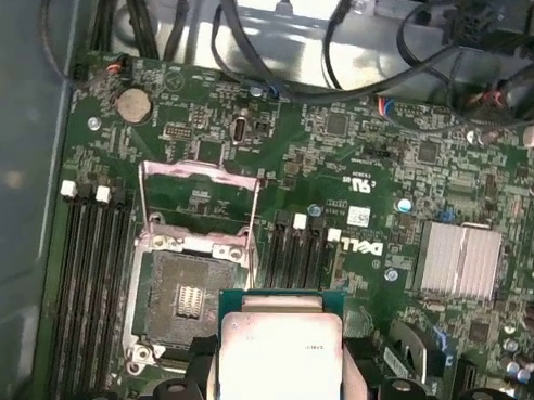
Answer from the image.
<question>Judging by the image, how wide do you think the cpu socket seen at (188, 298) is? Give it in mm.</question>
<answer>76 millimeters</answer>
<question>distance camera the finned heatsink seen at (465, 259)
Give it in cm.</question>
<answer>25.8 centimeters</answer>
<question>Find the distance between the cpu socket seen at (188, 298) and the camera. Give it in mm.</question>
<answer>265 millimeters</answer>
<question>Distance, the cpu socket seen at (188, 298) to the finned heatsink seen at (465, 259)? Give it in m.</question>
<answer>0.170 meters</answer>
